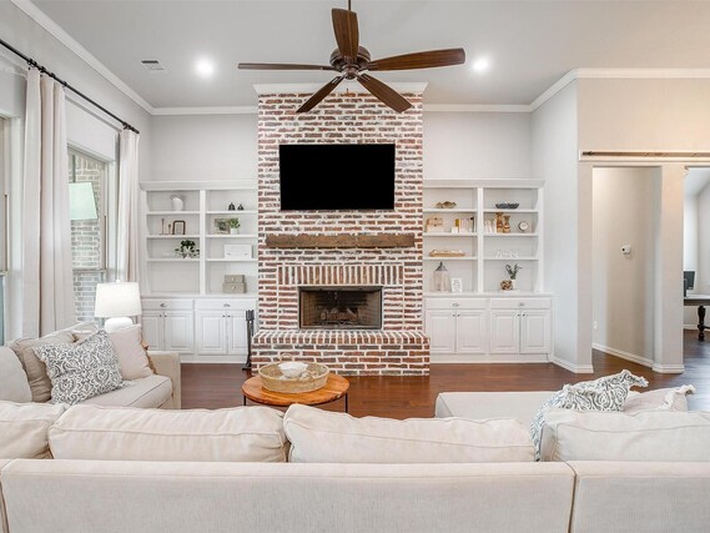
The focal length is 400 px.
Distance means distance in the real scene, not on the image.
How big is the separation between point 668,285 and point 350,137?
13.3ft

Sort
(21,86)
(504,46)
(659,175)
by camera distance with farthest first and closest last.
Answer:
(659,175) > (504,46) > (21,86)

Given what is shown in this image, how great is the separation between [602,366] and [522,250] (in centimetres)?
171

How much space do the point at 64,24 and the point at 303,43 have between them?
207cm

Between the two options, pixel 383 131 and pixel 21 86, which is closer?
pixel 21 86

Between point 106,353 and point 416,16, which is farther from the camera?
point 416,16

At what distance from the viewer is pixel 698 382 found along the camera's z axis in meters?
4.17

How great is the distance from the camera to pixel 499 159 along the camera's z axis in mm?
5468

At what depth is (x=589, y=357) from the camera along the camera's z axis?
179 inches

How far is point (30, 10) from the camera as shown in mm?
3183

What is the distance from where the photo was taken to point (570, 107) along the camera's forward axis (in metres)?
4.60

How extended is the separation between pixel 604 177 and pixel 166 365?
5.92m

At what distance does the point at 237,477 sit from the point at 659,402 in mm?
1602

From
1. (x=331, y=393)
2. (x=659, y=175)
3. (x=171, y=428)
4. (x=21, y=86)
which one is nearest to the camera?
(x=171, y=428)

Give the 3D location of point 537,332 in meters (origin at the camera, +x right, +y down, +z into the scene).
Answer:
(2.27, 0.83, 4.98)

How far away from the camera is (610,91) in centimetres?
449

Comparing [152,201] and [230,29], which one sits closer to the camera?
[230,29]

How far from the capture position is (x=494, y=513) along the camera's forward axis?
1051 mm

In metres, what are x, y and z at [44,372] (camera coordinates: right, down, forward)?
(-1.78, 0.61, 2.25)

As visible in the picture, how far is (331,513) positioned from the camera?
1043 millimetres

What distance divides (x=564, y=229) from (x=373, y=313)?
8.18 feet

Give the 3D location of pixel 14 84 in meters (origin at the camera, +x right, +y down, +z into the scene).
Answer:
(-2.64, -1.41, 3.04)

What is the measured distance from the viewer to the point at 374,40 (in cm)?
374
